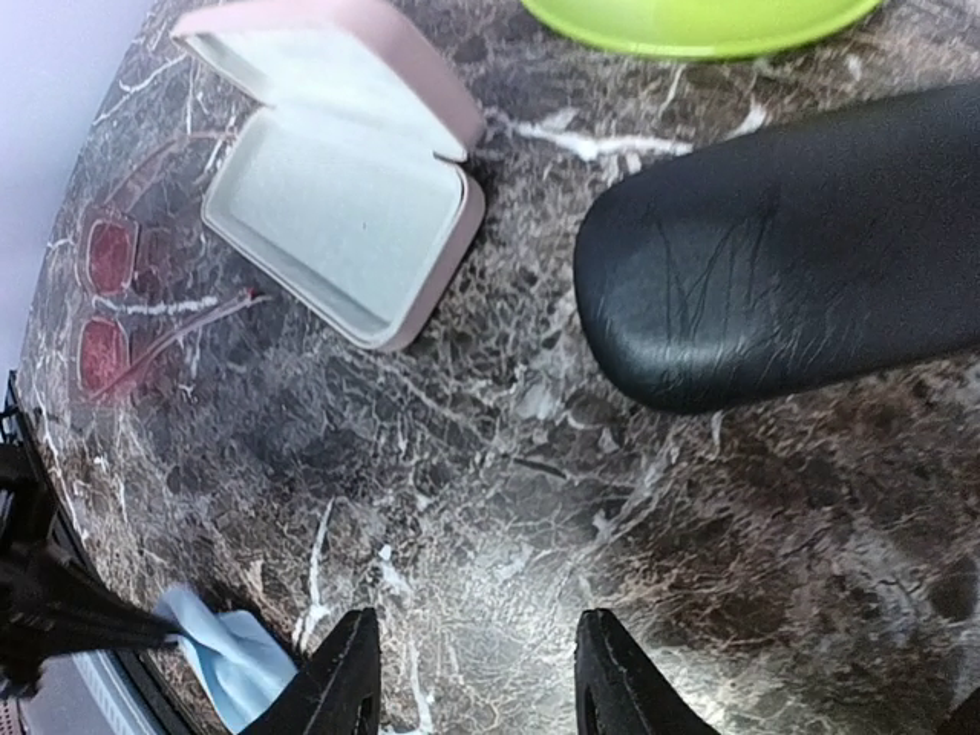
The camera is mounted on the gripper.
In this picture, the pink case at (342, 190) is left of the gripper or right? To bring the tool in line with the pink case at (342, 190), nudge it left.
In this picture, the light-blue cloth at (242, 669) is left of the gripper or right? To bring the tool in line with the light-blue cloth at (242, 669), nudge it left.
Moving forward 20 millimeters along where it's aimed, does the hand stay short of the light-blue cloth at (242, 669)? Yes
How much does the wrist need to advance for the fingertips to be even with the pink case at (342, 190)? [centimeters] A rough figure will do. The pink case at (342, 190) lies ahead of the gripper tips, along the gripper axis, by 16 centimeters.
